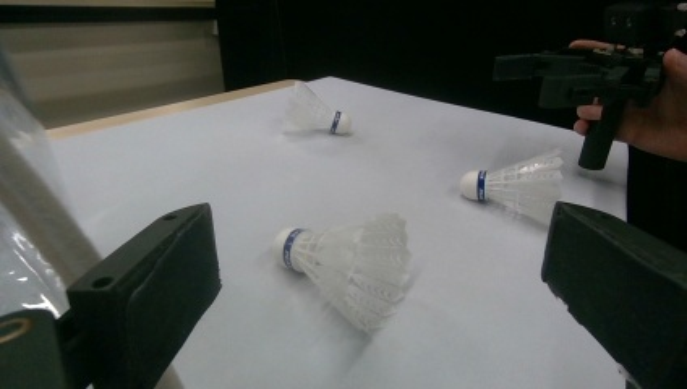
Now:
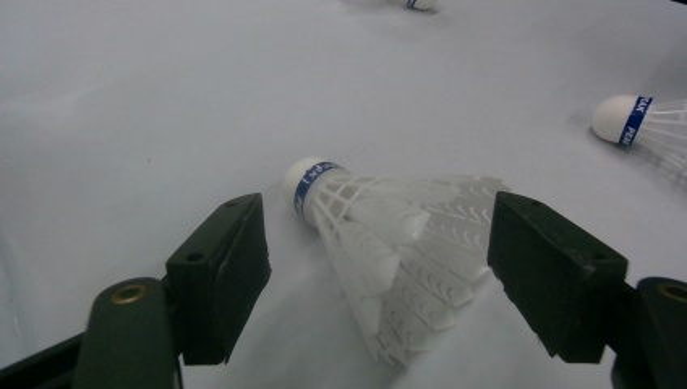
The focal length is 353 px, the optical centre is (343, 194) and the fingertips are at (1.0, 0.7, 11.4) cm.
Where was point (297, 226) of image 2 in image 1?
[286, 273]
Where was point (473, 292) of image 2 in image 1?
[404, 293]
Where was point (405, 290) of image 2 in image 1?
[362, 299]
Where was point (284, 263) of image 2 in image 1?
[279, 296]
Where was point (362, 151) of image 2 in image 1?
[319, 221]
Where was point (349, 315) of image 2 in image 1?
[333, 315]
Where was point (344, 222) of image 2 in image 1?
[316, 266]
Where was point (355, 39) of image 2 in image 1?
[299, 157]
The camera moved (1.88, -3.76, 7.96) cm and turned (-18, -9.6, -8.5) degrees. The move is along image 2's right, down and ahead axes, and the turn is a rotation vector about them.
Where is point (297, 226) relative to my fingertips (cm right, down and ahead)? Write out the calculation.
Match in image 1: (286, 273)
Lens distortion: small
Corrected for the turn = (286, 273) rotated by (18, 9.6, 8.5) degrees = (344, 156)
Shift in y = 156 - 226 = -70 px
Pixels from centre = 156 - 194 = -38 px
Depth = (focal length * move down - pixels from centre * move ahead) / shift = (353 * (-3.76) - (-38) * 7.96) / (-70) = (-1327.28 - (-302.48)) / (-70) = -1024.8 / (-70) = 14.6 cm
Right of the camera = (x - centre x) * depth / focal length = (297 - 343) * 14.6 / 353 = -1.9 cm
Down from the camera = (y - centre y) * depth / focal length = (226 - 194) * 14.6 / 353 = 1.3 cm
Offset = (right, down, depth) - fingertips = (-1.9, 1.3, 14.6) - (1.0, 0.7, 11.4) = (-2.9, 0.6, 3.2) cm
Between the fingers? no
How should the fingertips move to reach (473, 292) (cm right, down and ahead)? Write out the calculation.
Match in image 1: (404, 293)
Lens distortion: small
Corrected for the turn = (404, 293) rotated by (18, 9.6, 8.5) degrees = (456, 194)
Shift in y = 194 - 292 = -98 px
Pixels from centre = 194 - 194 = 0 px
Depth = (focal length * move down - pixels from centre * move ahead) / shift = (353 * (-3.76) - 0 * 7.96) / (-98) = (-1327.28 - 0) / (-98) = -1327.28 / (-98) = 13.5 cm
Right of the camera = (x - centre x) * depth / focal length = (473 - 343) * 13.5 / 353 = 5.0 cm
Down from the camera = (y - centre y) * depth / focal length = (292 - 194) * 13.5 / 353 = 3.7 cm
Offset = (right, down, depth) - fingertips = (5.0, 3.7, 13.5) - (1.0, 0.7, 11.4) = (4.0, 3.0, 2.1) cm
Between the fingers? no
